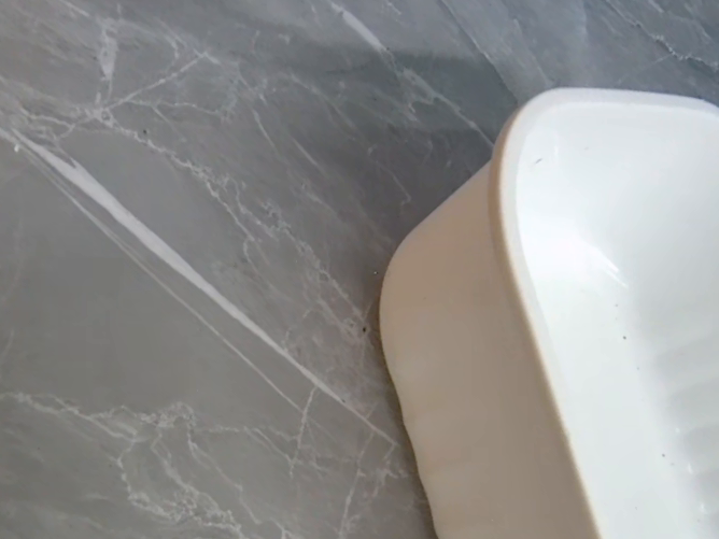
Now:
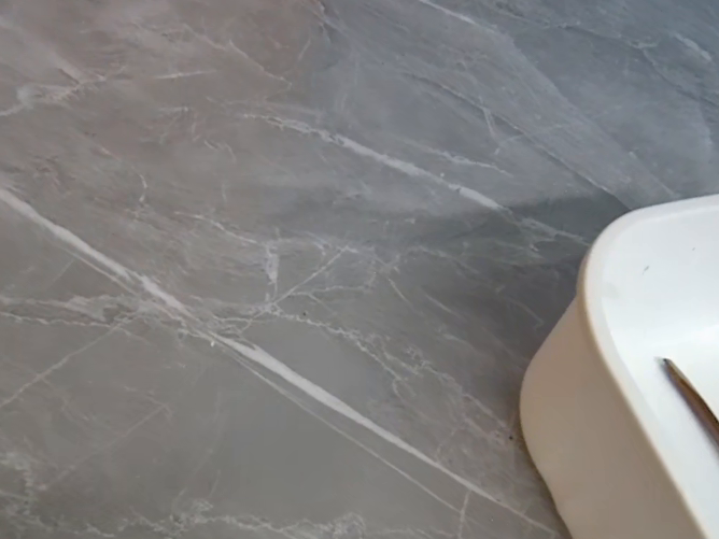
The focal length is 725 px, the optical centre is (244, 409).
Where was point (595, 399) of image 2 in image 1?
[486, 310]
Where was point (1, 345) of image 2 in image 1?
out of view
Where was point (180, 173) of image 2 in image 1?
out of view
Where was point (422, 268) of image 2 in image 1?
[291, 103]
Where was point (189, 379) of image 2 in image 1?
out of view
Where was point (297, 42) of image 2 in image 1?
out of view
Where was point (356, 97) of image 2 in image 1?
out of view
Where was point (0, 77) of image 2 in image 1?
out of view
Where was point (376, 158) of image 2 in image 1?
out of view
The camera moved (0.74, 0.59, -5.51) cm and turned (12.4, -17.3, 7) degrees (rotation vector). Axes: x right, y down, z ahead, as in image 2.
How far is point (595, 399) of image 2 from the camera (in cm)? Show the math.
Match in image 1: (486, 310)
Lens distortion: small
With the camera's turn undone = (486, 310) rotated by (-12.4, 17.3, -7) degrees = (754, 417)
Parallax in x = 754 − 595 = 159 px
Pixels from centre = 754 − 244 = 510 px
Depth = (focal length × move right − pixels from centre × move ahead) / parallax = (725 × 0.74 − 510 × (-5.51)) / 159 = (536.5 − (-2810.1)) / 159 = 3346.6 / 159 = 21.0 cm
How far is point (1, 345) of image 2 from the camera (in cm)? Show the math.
Match in image 1: out of view, so can't triangulate
Depth by eye ≈ 24.8 cm
